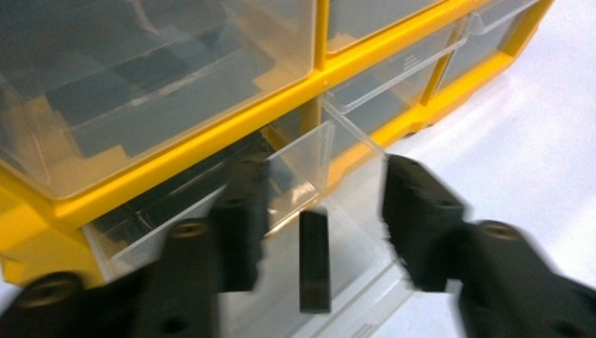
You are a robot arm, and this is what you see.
[request] Is the small black block @ (314, 262) small enough across to fit a 2 inches opening?
[reply] Yes.
[request] What's the end-to-end length of the small black block @ (314, 262)? In inches, please. Number only.
[reply] 2.4
[request] Depth of the small black block @ (314, 262) from the viewer? In inches, please. Number only.
[reply] 6.9
